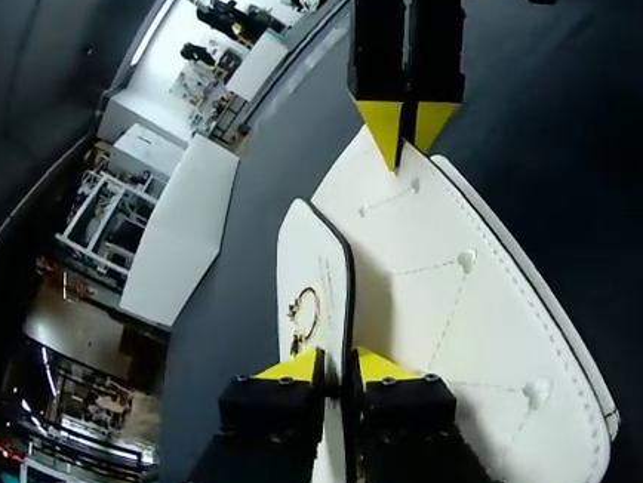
<question>Estimate how far from the lens the white stitched bag at (457, 316) is. I need it in inches. Just the number.</question>
<answer>3.5</answer>
<question>Tell me the distance between the camera and the point at (123, 305). I need it in inches. Just the number.</question>
<answer>24.8</answer>
<question>is the point at (548, 178) nearer to camera compared to the point at (588, 239)</question>
<answer>No.</answer>
